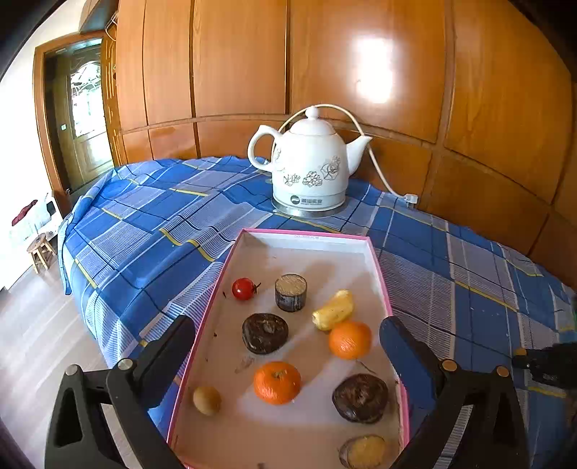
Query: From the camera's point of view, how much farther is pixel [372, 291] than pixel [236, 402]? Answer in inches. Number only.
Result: 3.7
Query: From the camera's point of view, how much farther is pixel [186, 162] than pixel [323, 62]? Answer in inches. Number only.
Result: 11.3
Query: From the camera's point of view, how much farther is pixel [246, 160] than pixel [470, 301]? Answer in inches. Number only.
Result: 15.2
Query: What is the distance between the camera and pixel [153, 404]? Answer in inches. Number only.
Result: 2.2
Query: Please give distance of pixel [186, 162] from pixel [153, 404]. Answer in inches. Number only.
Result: 30.0
